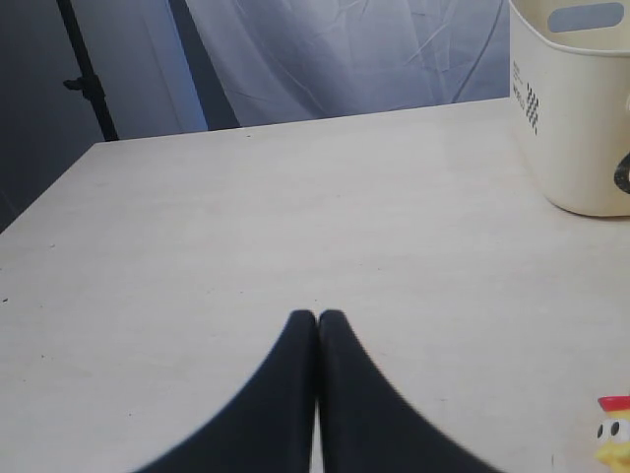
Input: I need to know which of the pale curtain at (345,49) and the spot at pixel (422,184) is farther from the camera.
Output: The pale curtain at (345,49).
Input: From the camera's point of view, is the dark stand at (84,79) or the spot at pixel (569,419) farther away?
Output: The dark stand at (84,79).
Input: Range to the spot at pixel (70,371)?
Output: 36.2 cm.
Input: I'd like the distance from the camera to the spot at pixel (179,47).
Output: 95.7 cm.
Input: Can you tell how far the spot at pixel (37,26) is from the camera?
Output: 85.1 cm.
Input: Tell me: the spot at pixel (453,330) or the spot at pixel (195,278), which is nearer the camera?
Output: The spot at pixel (453,330).
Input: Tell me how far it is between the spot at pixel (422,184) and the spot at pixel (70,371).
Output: 35.6 cm.
